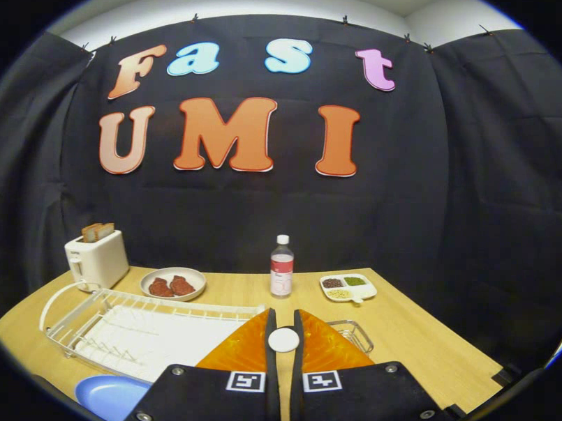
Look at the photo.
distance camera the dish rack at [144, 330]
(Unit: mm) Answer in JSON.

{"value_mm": 346}

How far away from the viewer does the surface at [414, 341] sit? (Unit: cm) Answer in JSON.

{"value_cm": 33.5}

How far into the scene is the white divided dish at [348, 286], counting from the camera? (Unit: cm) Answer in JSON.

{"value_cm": 59.6}

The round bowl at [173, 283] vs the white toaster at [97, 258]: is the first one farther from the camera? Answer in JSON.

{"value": true}

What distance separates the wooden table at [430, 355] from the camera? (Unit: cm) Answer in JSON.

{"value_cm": 27.8}

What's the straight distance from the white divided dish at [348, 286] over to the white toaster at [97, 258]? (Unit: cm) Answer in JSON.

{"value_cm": 70.1}

